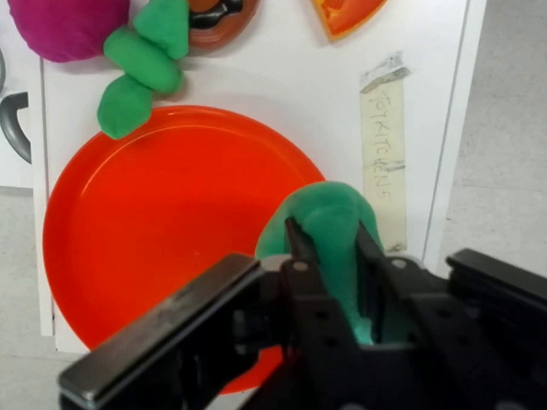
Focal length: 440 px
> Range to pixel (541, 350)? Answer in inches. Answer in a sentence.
The camera is separated from pixel (541, 350) by 4.2 inches.
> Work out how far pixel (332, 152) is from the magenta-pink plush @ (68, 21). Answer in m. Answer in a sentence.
Measured in 3D, the distance from pixel (332, 152) to the magenta-pink plush @ (68, 21) is 0.159 metres.
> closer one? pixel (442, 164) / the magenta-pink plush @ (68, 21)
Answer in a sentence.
Of pixel (442, 164) and the magenta-pink plush @ (68, 21), the camera is closer to the magenta-pink plush @ (68, 21).
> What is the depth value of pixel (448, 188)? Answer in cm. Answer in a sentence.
Seen from the camera, pixel (448, 188) lies at a depth of 26.7 centimetres.
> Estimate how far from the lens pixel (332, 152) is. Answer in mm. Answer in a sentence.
In this image, the depth of pixel (332, 152) is roughly 267 millimetres.
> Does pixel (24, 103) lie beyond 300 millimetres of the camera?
Yes.
